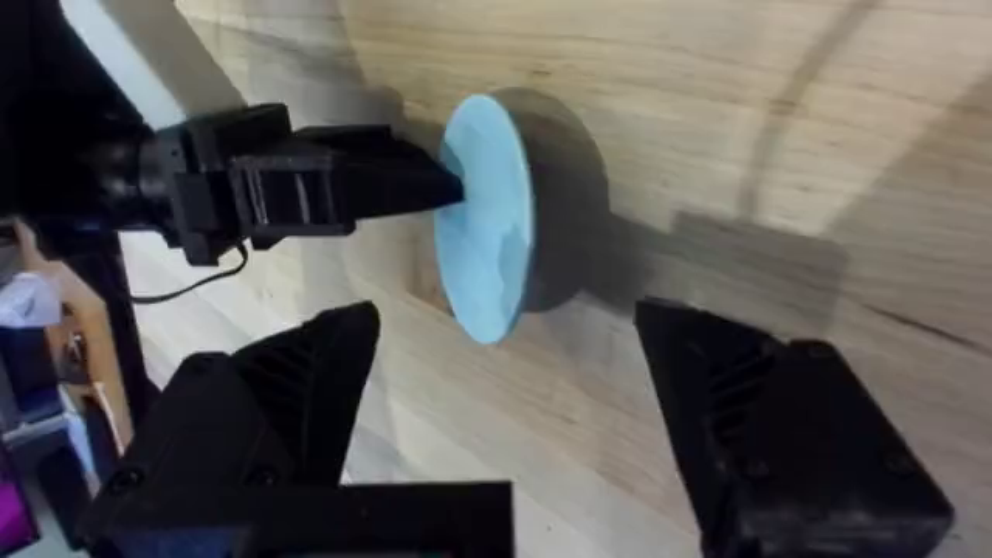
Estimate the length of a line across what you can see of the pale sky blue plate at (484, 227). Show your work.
Actual size ≈ 11.3 cm
Edges: (484, 96), (484, 343)
Size in pixels = 343 - 96 = 247 px
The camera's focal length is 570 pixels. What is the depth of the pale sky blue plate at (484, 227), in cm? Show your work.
Depth = focal length * actual size / size in pixels = 570 * 11.3 / 247 = 26.1 cm
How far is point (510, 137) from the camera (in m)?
0.228
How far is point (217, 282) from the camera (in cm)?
55.5
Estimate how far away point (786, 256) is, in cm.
20.8
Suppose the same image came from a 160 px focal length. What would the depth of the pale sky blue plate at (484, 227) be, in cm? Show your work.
Depth = focal length * actual size / size in pixels = 160 * 11.3 / 247 = 7.3 cm
